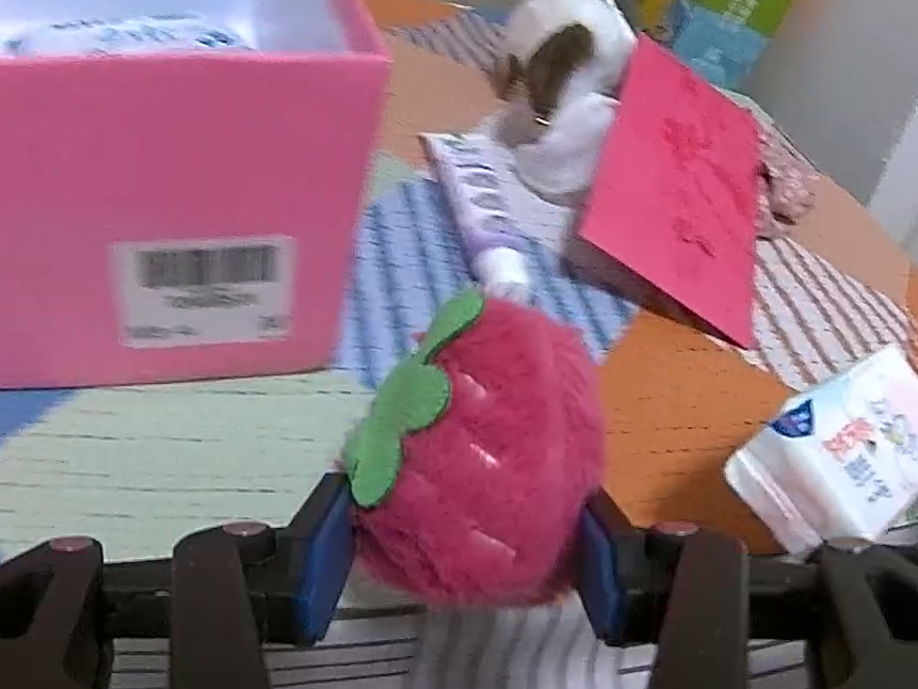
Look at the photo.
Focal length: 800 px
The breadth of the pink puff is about 0.031m.
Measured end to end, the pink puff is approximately 0.055m.
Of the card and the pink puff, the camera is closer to the pink puff.
